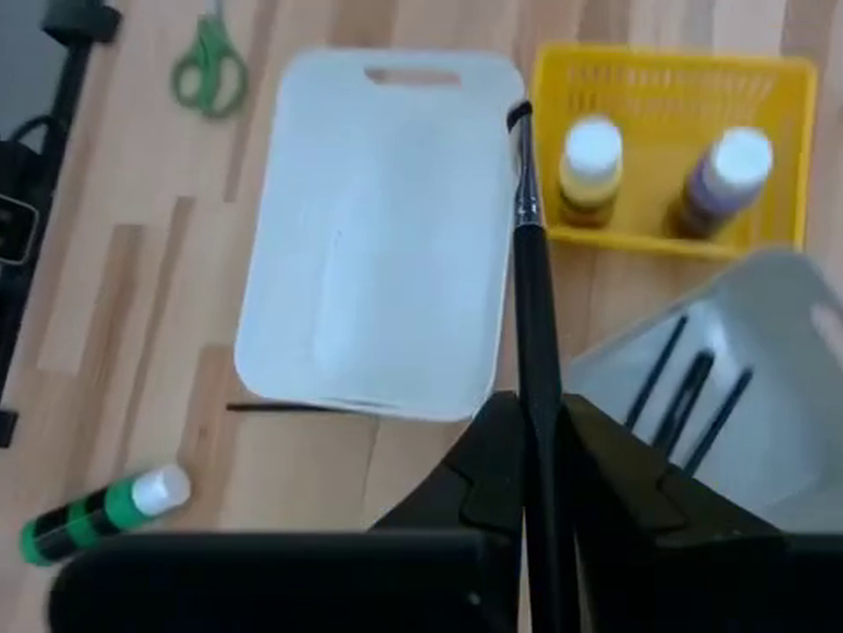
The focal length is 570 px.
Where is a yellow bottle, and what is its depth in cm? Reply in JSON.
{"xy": [589, 176], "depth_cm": 27.7}
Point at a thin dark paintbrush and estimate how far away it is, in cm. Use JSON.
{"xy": [715, 428], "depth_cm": 33.8}
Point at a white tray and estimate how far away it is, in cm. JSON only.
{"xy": [374, 291], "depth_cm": 37.9}
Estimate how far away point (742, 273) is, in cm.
30.3
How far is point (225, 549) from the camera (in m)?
0.035
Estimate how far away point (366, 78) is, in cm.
33.8
